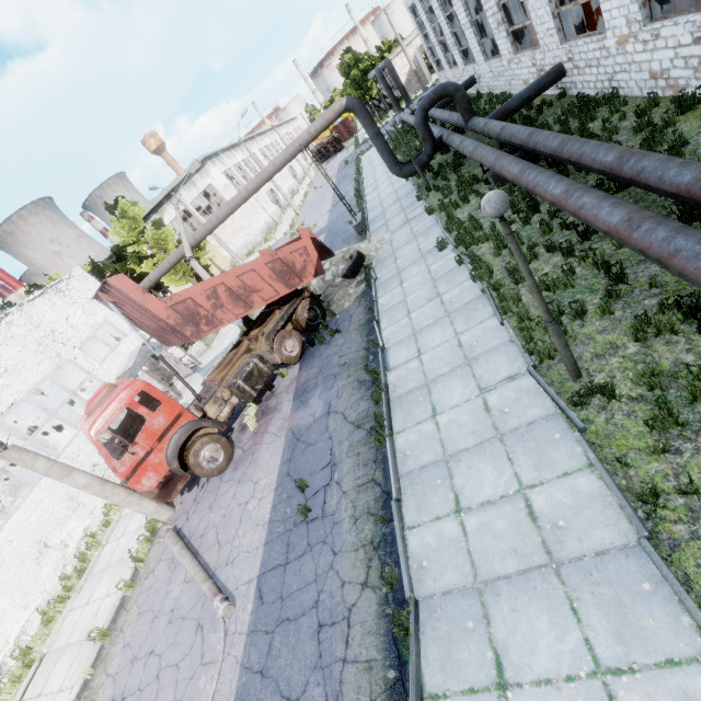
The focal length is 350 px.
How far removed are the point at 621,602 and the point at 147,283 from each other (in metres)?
23.3

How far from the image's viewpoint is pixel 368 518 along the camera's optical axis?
21.0 feet

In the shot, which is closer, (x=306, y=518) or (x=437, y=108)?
(x=306, y=518)

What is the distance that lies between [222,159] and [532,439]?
44.8 meters

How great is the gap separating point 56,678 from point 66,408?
1813cm

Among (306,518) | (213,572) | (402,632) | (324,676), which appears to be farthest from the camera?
(213,572)

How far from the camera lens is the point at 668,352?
511 cm

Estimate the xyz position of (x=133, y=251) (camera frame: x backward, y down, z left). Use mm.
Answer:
(-24125, -6823, 14965)

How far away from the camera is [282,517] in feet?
25.7

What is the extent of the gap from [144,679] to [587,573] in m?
8.64

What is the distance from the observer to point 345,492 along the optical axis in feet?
23.5

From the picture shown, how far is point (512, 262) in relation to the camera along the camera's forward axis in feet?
28.0

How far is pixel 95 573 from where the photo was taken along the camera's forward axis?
1152cm

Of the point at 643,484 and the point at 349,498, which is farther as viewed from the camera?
the point at 349,498

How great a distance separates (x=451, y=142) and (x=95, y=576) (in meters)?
21.2

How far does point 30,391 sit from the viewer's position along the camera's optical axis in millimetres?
14500

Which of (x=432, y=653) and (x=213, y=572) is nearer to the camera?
(x=432, y=653)

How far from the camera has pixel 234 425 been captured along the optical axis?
12531mm

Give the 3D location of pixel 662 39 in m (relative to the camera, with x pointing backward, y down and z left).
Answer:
(-8.77, -7.77, -7.80)

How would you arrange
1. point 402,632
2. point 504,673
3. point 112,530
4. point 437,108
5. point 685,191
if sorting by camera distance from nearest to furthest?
point 504,673 < point 402,632 < point 685,191 < point 112,530 < point 437,108

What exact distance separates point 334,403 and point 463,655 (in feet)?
19.8

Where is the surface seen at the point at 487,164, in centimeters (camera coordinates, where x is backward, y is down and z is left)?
(-1131, -599, -444)

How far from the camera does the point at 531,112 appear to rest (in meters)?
15.2
